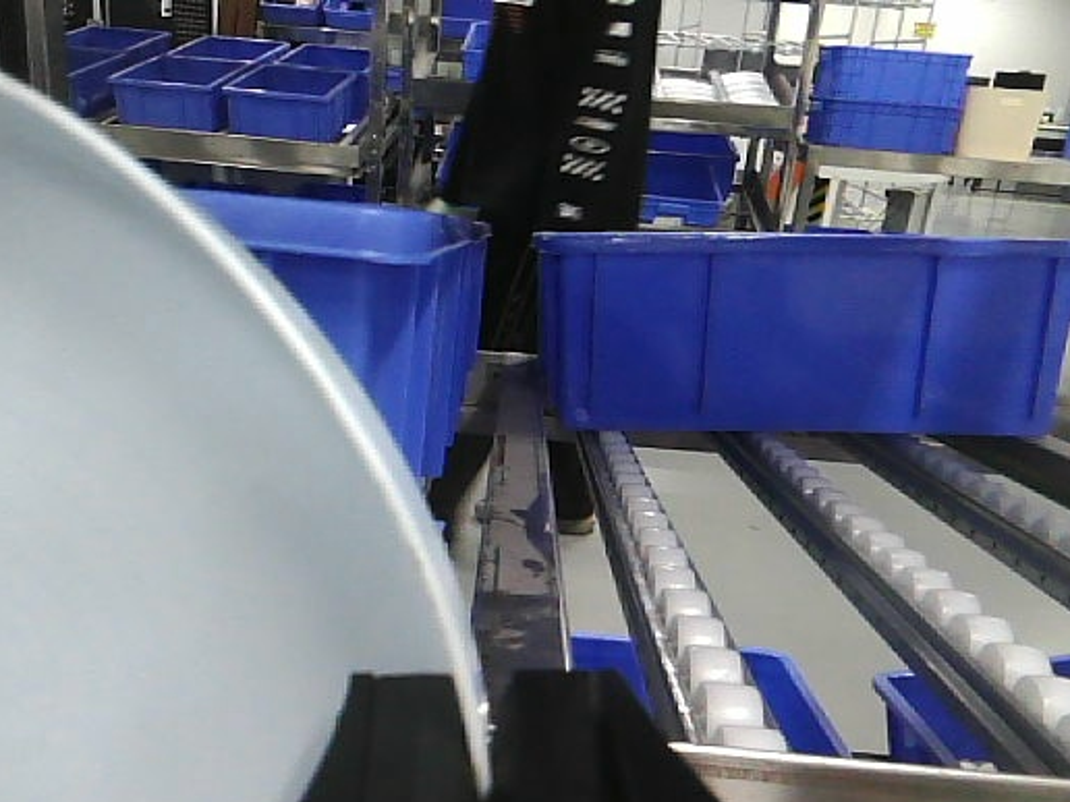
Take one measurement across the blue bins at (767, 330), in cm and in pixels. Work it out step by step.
True size ≈ 44.5 cm
Opposite edges: (542, 327), (1067, 335)
Apparent size = sqrt((1067 - 542)^2 + (335 - 327)^2) = 525 px
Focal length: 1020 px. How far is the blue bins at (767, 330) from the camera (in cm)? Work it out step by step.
Distance = focal length * true size / apparent size = 1020 * 44.5 / 525 = 86.5 cm
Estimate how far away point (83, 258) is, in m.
0.14
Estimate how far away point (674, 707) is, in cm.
42.0
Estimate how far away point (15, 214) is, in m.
0.14
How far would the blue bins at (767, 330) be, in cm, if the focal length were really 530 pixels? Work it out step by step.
Distance = focal length * true size / apparent size = 530 * 44.5 / 525 = 44.9 cm
